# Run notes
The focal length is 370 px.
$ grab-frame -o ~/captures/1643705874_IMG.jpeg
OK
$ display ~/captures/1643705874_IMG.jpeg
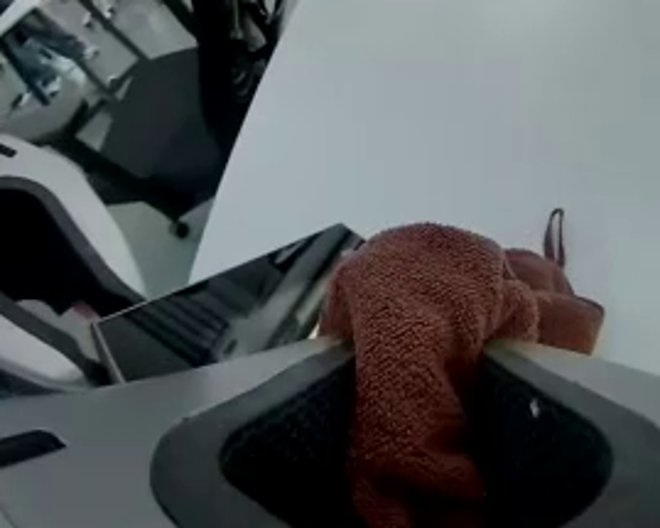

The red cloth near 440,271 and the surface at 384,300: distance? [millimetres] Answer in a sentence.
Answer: In the real scene, the red cloth near 440,271 and the surface at 384,300 are separated by 17mm, point to point.
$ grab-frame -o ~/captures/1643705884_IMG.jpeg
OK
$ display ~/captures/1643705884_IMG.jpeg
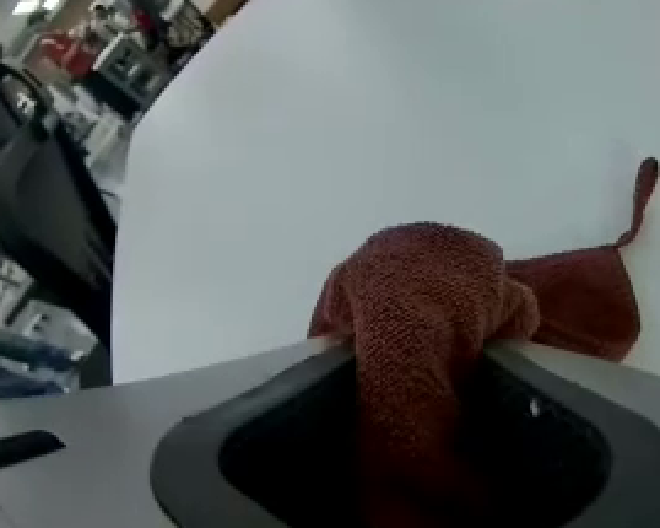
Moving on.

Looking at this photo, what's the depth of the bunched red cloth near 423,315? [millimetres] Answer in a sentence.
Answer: The bunched red cloth near 423,315 lies at roughly 95mm from the camera.
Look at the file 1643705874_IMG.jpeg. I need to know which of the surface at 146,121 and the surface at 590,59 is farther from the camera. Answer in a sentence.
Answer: Of the surface at 146,121 and the surface at 590,59, the one with the larger depth is the surface at 146,121.
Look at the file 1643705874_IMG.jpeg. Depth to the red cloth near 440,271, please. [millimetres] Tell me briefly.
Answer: The depth at the red cloth near 440,271 is 99mm.
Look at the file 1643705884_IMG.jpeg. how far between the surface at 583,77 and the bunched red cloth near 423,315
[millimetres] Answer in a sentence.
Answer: A string stretched from the surface at 583,77 to the bunched red cloth near 423,315 would measure 155mm.
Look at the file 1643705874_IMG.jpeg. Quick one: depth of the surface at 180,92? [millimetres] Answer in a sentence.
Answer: The distance between the lens and the surface at 180,92 is 913mm.
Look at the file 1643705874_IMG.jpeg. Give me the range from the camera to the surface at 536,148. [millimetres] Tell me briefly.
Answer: The surface at 536,148 is at a depth of 198mm.
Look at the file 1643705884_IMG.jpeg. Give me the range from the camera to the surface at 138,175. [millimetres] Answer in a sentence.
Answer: The estimated depth of the surface at 138,175 from the camera is 527mm.
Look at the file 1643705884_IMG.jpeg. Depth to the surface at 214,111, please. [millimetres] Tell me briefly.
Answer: The depth of the surface at 214,111 is 437mm.
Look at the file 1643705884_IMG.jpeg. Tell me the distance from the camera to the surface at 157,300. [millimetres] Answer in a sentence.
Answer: The estimated depth of the surface at 157,300 from the camera is 328mm.
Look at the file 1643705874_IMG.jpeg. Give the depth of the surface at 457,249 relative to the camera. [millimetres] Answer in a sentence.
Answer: Relative to the camera, the surface at 457,249 sits at a depth of 101mm.
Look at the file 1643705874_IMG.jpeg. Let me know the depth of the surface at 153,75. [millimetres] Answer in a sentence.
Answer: The z-distance from the camera to the surface at 153,75 is 1009mm.
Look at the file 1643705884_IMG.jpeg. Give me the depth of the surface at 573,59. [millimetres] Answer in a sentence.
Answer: The distance from the camera to the surface at 573,59 is 148mm.
